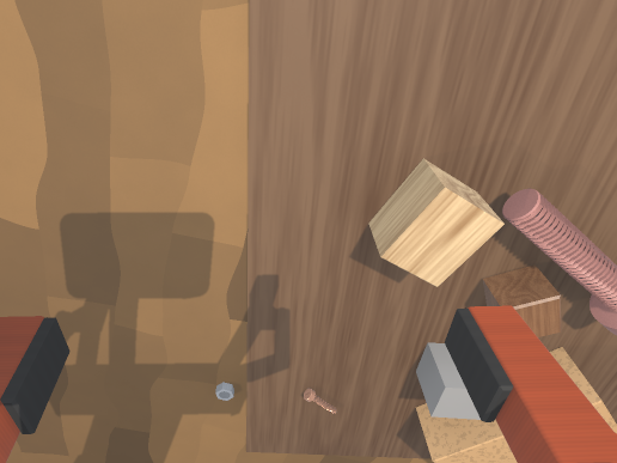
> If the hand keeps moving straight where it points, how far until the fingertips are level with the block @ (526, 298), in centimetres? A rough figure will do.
11 centimetres
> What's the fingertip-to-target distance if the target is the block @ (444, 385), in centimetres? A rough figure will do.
23 centimetres
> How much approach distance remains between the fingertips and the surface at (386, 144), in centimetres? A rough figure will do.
15 centimetres
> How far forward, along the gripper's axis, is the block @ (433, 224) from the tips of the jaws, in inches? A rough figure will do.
4 inches
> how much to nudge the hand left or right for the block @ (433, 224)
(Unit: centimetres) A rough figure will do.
right 9 centimetres
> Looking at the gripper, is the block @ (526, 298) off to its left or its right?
right
